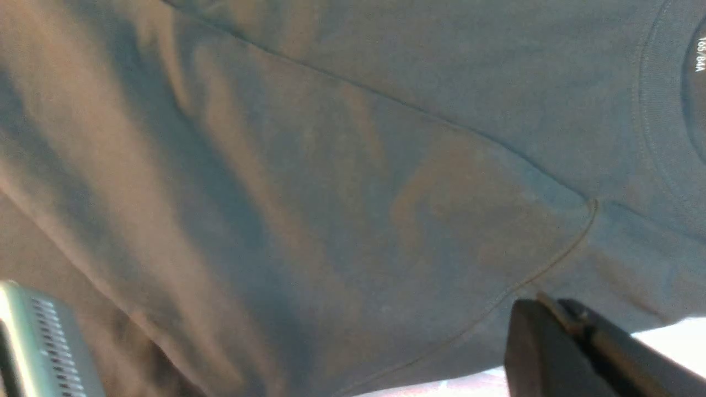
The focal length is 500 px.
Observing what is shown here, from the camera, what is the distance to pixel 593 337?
93 mm

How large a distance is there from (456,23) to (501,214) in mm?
107

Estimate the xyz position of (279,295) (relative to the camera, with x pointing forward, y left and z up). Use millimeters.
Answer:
(284, 47, -50)

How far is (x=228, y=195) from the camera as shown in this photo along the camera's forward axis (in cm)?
28.6

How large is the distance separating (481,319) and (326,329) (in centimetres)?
8.7

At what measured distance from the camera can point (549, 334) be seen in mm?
94

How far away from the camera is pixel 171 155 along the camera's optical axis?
288mm

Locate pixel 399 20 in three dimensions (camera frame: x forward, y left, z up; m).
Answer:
(0.277, -0.020, 0.104)

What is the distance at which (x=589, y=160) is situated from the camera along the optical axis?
0.270m

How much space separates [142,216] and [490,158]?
20.0 cm

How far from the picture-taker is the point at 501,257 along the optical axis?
27.4 centimetres

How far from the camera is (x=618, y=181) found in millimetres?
269

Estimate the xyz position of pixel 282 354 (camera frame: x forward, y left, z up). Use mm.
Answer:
(286, 46, -84)

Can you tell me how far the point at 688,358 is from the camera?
10.99 inches

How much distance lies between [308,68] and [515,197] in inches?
5.32

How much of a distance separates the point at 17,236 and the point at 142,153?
0.092 m

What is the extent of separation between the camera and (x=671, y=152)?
0.266 meters

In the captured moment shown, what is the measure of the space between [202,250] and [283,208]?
5.3 centimetres
